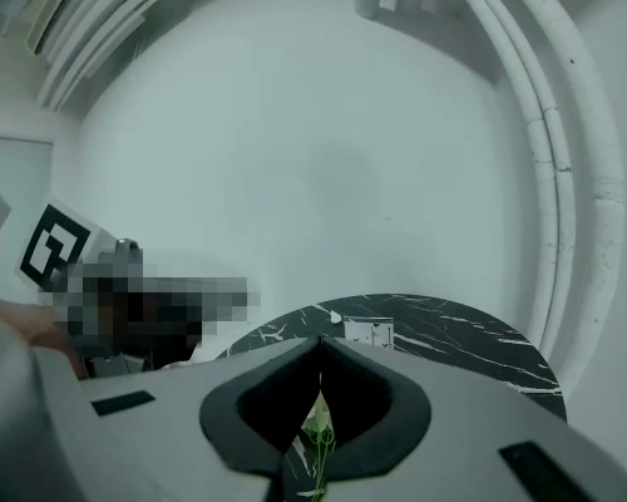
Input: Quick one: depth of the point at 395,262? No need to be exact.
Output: 67 centimeters
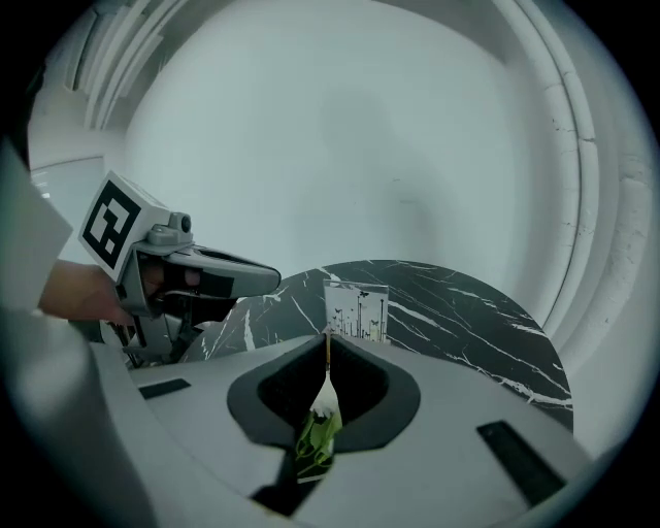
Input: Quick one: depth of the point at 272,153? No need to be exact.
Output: 53 centimeters
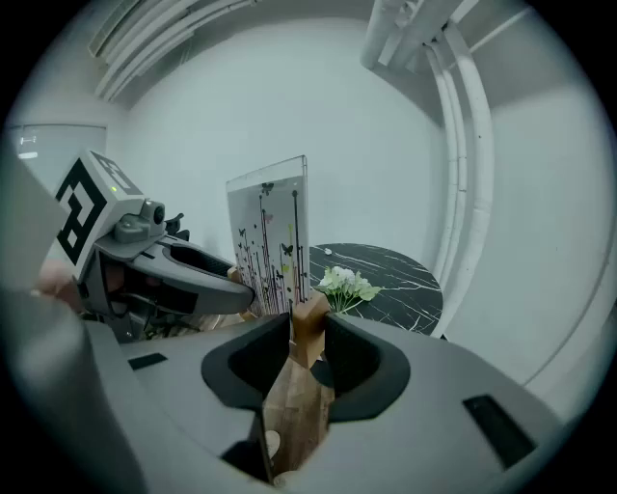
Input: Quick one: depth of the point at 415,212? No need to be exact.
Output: 75 centimeters
